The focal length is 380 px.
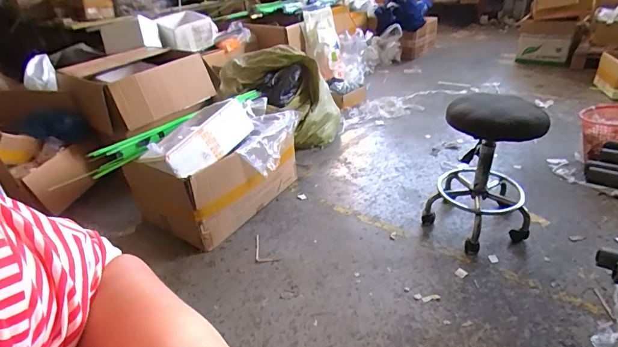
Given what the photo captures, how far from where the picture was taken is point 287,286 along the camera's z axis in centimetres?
132.2

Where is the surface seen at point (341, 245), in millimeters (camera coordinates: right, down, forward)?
(126, 279, 1480)

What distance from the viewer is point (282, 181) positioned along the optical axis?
1.768 metres

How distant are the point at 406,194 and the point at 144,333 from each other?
1.634 meters

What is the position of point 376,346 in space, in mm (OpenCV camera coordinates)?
(197, 507, 1125)

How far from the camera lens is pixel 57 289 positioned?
0.785 ft

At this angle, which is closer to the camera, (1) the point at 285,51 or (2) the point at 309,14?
(1) the point at 285,51

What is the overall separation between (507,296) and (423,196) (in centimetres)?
61.5

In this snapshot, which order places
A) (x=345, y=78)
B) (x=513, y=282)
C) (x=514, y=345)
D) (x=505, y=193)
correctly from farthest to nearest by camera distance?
(x=345, y=78) > (x=505, y=193) > (x=513, y=282) > (x=514, y=345)

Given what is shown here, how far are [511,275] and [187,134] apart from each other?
123.3 cm

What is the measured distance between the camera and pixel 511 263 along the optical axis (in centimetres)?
137.0

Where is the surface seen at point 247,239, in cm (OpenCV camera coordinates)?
(-25.3, 27.5, 159.0)

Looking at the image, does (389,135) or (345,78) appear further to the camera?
(345,78)

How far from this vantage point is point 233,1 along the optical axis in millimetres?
2654

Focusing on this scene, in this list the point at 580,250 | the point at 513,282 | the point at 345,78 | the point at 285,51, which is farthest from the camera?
the point at 345,78

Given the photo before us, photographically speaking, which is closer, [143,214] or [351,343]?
[351,343]

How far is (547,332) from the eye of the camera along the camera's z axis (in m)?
1.124

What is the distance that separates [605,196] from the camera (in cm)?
166.0

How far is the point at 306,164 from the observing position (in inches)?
79.41

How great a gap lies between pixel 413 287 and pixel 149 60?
1.547 metres

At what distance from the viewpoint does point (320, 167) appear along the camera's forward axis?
1.965 m

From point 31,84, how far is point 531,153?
2444 mm

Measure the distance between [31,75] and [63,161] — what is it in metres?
0.485
